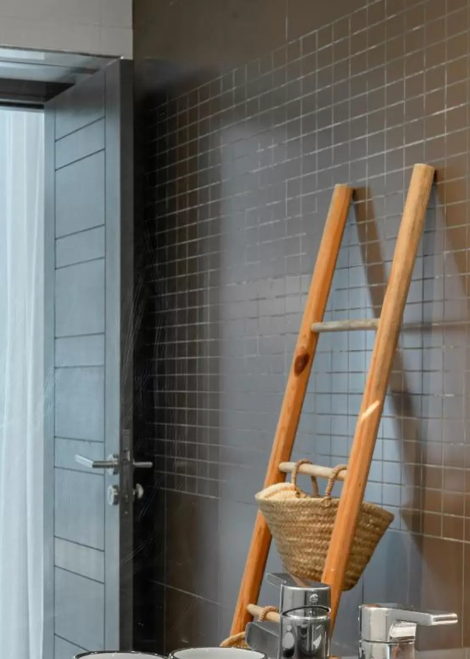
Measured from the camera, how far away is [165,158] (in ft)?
4.55

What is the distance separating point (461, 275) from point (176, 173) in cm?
38

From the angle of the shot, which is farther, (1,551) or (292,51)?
(292,51)

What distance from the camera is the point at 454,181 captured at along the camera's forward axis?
60.9 inches

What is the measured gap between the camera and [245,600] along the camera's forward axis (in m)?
1.36

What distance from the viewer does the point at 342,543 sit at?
4.70 ft

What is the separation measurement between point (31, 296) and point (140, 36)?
0.30 m

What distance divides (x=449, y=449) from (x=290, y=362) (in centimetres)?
23

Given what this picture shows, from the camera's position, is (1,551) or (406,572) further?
(406,572)

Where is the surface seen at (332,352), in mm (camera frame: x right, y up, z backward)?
(113, -28, -1469)

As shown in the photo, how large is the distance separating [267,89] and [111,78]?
0.21 metres

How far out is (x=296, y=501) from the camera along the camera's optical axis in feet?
4.66

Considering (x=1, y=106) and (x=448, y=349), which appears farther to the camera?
(x=448, y=349)

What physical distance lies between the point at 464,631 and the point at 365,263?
451mm

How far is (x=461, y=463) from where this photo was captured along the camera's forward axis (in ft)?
4.95

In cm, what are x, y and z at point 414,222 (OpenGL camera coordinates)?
(22, 13, -153)

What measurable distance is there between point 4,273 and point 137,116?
232 mm

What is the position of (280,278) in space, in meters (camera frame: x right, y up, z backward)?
(0.05, 0.06, -1.45)

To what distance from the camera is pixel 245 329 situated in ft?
4.68

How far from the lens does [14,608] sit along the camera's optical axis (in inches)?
49.1

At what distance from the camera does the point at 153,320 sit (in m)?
1.36
